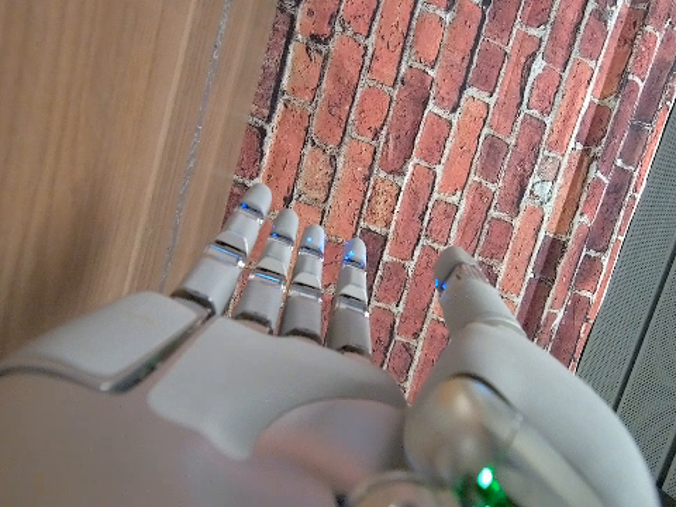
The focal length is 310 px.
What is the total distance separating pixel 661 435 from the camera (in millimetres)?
1040

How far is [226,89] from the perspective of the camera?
1.264ft

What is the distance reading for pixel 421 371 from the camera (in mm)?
678

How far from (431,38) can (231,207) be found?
477 millimetres

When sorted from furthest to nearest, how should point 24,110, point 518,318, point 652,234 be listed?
point 652,234 > point 518,318 > point 24,110

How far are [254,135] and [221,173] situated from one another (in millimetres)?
136

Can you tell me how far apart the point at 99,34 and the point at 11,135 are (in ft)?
0.21

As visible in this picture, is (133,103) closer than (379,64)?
Yes

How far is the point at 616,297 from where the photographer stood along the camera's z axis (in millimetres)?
1182

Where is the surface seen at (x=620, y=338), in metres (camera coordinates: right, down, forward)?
(1.093, 0.307, 1.187)

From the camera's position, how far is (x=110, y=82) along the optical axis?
0.557 ft

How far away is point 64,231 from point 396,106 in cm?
56.7

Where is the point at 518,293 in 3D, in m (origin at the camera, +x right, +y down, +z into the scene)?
(0.407, 0.085, 0.697)

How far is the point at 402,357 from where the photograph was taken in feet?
2.19

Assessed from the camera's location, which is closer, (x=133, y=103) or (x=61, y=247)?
(x=61, y=247)

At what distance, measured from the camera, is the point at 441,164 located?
2.075 ft

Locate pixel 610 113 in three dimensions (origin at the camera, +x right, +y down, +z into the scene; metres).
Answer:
(0.581, -0.275, 0.669)

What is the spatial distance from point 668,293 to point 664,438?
0.47 m

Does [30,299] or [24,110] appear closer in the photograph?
[24,110]

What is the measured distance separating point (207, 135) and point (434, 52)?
47.1 cm

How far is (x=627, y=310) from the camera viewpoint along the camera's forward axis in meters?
1.18

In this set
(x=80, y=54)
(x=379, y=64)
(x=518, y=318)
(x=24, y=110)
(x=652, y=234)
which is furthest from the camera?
(x=652, y=234)

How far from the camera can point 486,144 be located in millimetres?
642
